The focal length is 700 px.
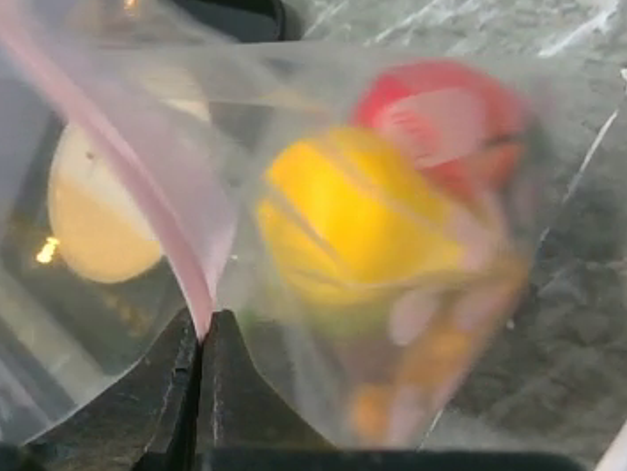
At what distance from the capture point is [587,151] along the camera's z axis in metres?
0.424

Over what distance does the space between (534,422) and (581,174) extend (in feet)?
0.475

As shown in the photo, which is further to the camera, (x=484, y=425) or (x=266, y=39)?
(x=266, y=39)

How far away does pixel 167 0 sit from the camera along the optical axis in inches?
25.44

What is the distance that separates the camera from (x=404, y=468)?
34 millimetres

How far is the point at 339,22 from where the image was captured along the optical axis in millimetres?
538

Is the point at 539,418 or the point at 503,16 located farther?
the point at 503,16

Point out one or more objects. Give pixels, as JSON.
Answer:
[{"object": "pink zipper", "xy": [101, 108]}]

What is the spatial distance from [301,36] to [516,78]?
7.01 inches

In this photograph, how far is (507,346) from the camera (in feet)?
1.392

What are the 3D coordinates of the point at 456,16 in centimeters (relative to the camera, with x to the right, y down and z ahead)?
(9.6, -14.9, 48.8)

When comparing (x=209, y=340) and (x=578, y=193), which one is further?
(x=578, y=193)

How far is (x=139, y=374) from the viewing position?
0.100 meters

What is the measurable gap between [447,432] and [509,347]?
63mm

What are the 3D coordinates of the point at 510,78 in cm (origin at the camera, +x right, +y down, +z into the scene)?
(12.3, -9.9, 45.6)

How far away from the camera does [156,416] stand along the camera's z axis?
0.280ft

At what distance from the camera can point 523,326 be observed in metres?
0.422

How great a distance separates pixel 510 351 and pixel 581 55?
0.598 feet
